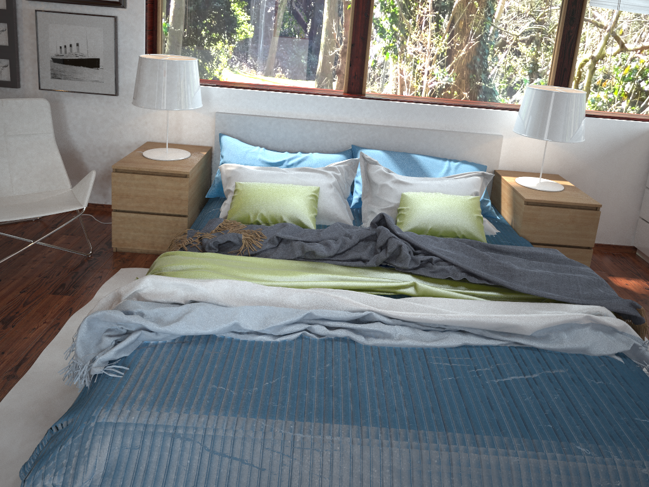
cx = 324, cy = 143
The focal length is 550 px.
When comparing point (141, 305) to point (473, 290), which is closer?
point (141, 305)

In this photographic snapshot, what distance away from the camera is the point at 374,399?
65.3 inches

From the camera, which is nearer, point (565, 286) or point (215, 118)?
point (565, 286)

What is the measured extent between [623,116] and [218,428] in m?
3.26

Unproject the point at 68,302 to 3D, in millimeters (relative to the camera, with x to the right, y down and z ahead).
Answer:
(-1207, 750, 2609)

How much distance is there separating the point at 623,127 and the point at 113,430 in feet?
11.2

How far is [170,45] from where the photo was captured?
366 centimetres

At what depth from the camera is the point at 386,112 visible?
3.60 m

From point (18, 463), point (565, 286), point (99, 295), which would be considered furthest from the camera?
point (99, 295)

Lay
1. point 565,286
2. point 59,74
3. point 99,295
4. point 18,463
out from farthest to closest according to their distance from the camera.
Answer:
point 59,74
point 99,295
point 565,286
point 18,463

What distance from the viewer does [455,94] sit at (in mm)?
3708

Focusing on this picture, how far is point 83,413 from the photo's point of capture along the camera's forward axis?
154cm

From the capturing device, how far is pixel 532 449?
1.52 meters

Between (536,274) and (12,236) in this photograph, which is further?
(12,236)

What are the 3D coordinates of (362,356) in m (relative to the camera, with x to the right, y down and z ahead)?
(0.13, 0.72, 1.87)

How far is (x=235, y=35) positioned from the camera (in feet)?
11.9

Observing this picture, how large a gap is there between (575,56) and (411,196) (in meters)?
1.59

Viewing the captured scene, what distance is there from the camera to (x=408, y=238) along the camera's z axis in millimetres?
2452

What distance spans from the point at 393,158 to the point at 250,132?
94 centimetres

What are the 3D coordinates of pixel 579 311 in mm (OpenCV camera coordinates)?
(962, 633, 2086)

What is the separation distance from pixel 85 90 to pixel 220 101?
864 mm

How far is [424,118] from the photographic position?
3.60 m

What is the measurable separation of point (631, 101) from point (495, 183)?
110cm
